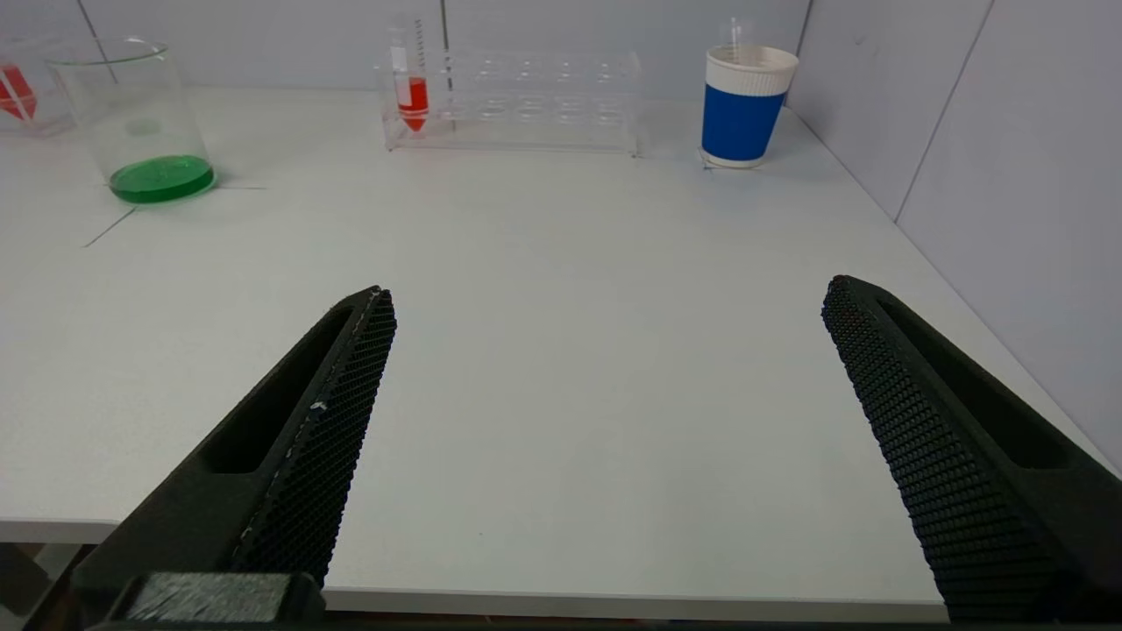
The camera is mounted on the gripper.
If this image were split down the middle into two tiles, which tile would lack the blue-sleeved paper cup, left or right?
left
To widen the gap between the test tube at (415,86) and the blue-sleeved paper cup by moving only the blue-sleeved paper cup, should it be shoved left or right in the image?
right
